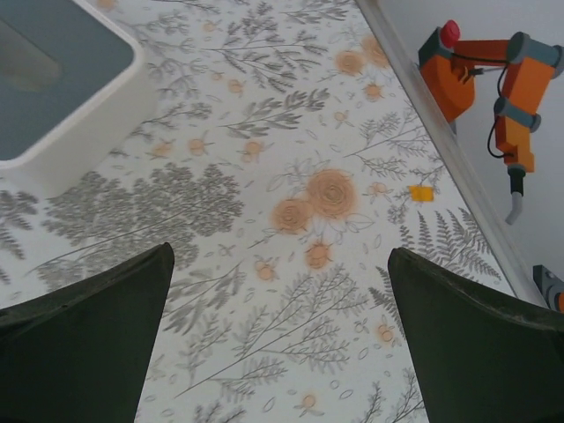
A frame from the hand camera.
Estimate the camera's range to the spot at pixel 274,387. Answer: about 24.8 cm
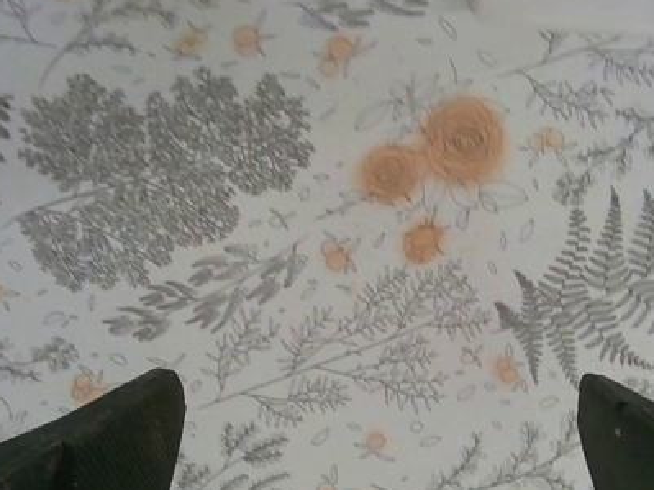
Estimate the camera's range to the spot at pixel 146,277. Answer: about 33.7 cm
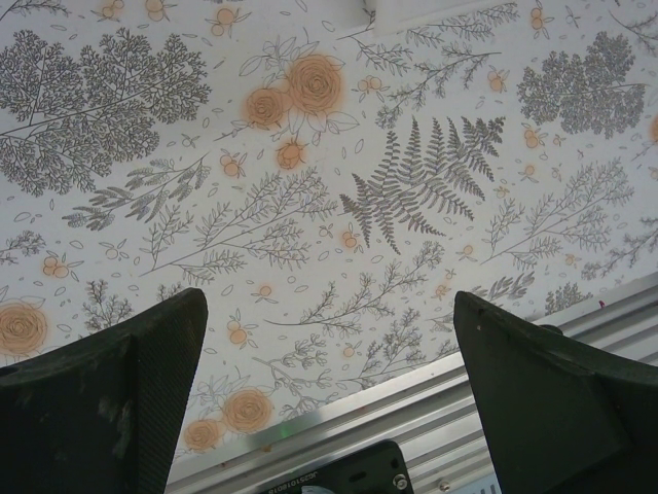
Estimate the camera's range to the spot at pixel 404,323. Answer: about 35.2 cm
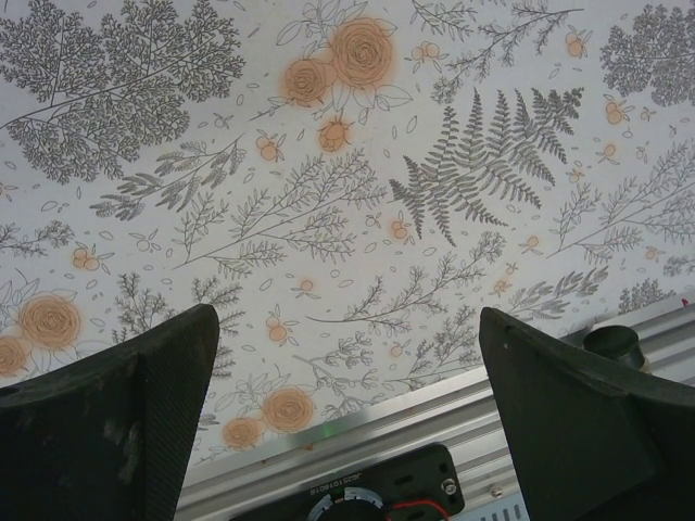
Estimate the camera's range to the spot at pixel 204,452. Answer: about 33.7 cm
